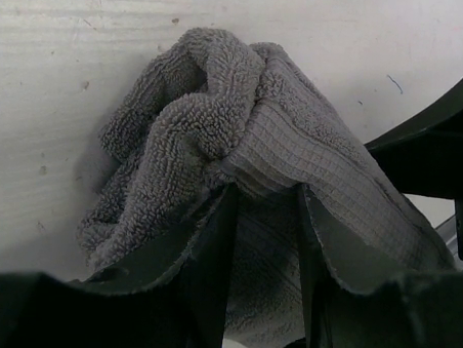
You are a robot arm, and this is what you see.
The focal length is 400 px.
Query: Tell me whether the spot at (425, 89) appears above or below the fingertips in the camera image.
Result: above
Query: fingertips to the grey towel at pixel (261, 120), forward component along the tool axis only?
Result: 1.2 cm
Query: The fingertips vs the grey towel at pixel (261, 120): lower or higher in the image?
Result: lower
